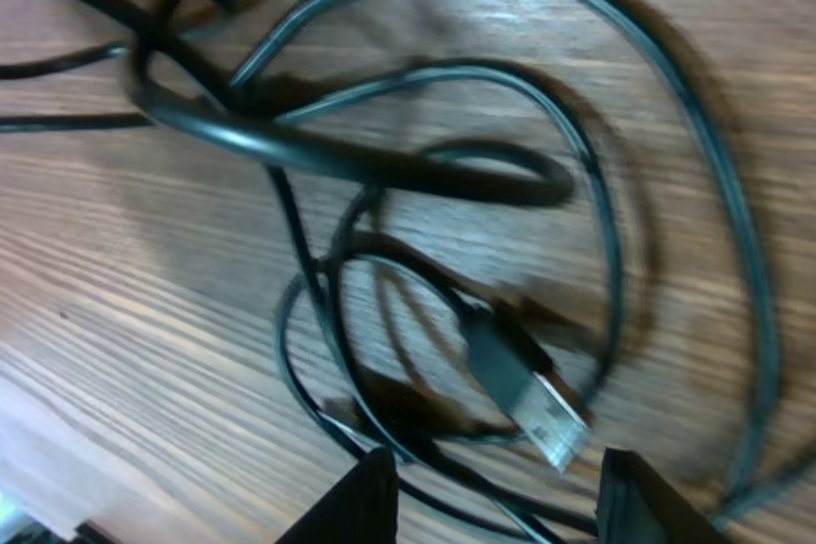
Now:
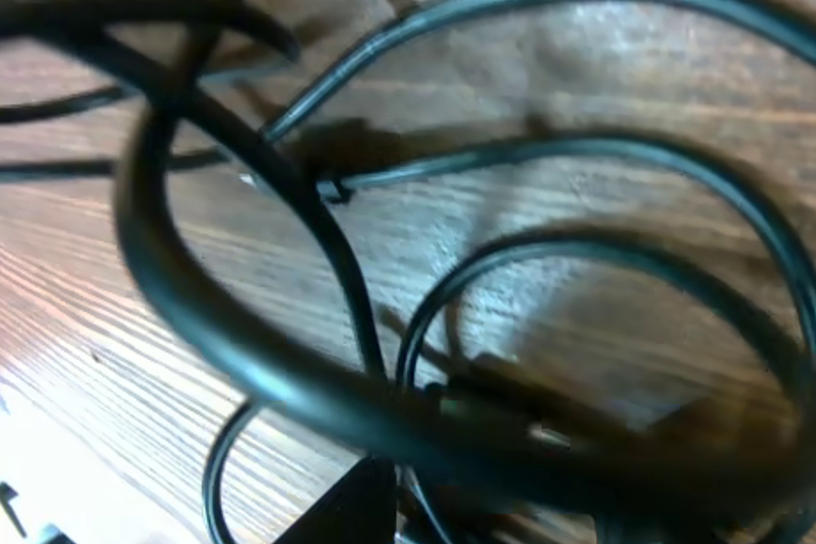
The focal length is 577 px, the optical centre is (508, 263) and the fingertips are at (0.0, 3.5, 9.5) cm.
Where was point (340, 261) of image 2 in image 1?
[280, 186]
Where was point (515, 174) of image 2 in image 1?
[411, 114]
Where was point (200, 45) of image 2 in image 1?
out of view
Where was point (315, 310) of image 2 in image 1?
[263, 243]
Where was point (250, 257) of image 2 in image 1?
[206, 202]
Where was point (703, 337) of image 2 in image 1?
[546, 233]
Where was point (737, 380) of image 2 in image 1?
[571, 262]
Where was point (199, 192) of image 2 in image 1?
[160, 146]
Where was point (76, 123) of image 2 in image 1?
[50, 90]
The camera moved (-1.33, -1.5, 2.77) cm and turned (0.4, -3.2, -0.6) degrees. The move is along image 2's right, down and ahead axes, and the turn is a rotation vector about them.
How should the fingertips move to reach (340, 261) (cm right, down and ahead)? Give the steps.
In image 1: (280, 186)
Lens distortion: small
With the camera's turn undone = (280, 186) rotated by (-0.4, 3.2, 0.6) degrees = (317, 189)
Shift in y = 189 - 261 = -72 px
Pixels from centre = 189 - 263 = -74 px
Depth = (focal length * move down - pixels from centre * move ahead) / shift = (577 * (-1.5) - (-74) * 2.77) / (-72) = (-865.5 - (-204.98)) / (-72) = -660.52 / (-72) = 9.2 cm
Right of the camera = (x - centre x) * depth / focal length = (340 - 508) * 9.2 / 577 = -2.7 cm
Down from the camera = (y - centre y) * depth / focal length = (261 - 263) * 9.2 / 577 = 0.0 cm
From the fingertips = (right, down, depth) - fingertips = (-2.7, 0.0, 9.2) - (0.0, 3.5, 9.5) = (-2.7, -3.5, -0.3) cm
Between the fingers? no
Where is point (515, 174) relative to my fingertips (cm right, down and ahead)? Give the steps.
In image 1: (411, 114)
Lens distortion: small
With the camera's turn undone = (411, 114) rotated by (-0.4, 3.2, 0.6) degrees = (446, 119)
Shift in x = 446 - 515 = -69 px
Pixels from centre = 446 - 508 = -62 px
Depth = (focal length * move right - pixels from centre * move ahead) / shift = (577 * (-1.33) - (-62) * 2.77) / (-69) = (-767.41 - (-171.74)) / (-69) = -595.67 / (-69) = 8.6 cm
Right of the camera = (x - centre x) * depth / focal length = (515 - 508) * 8.6 / 577 = 0.1 cm
Down from the camera = (y - centre y) * depth / focal length = (174 - 263) * 8.6 / 577 = -1.3 cm
From the fingertips = (right, down, depth) - fingertips = (0.1, -1.3, 8.6) - (0.0, 3.5, 9.5) = (0.1, -4.8, -0.9) cm
Between the fingers? no
